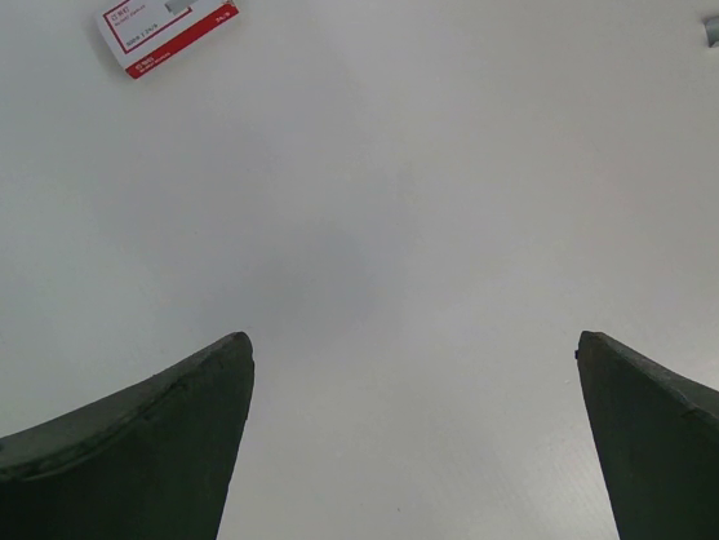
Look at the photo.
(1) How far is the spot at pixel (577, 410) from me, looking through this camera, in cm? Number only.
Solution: 27.1
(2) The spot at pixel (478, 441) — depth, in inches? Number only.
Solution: 11.0
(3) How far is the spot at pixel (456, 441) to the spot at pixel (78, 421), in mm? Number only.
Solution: 221
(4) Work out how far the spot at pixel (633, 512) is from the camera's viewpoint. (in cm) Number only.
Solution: 10.6
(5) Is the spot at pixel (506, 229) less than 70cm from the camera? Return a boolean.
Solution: True
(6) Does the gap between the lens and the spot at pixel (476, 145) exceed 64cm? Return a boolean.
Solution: False
